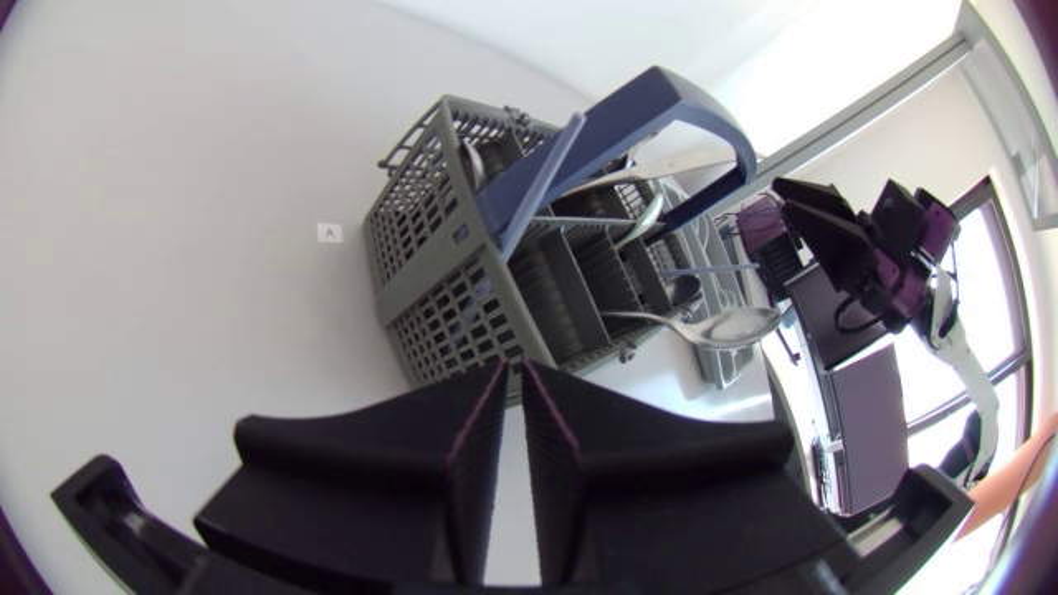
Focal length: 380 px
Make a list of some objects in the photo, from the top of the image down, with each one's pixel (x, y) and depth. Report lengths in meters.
- metal spoon: [681, 290]; 0.278 m
- black monitor: [815, 299]; 1.054 m

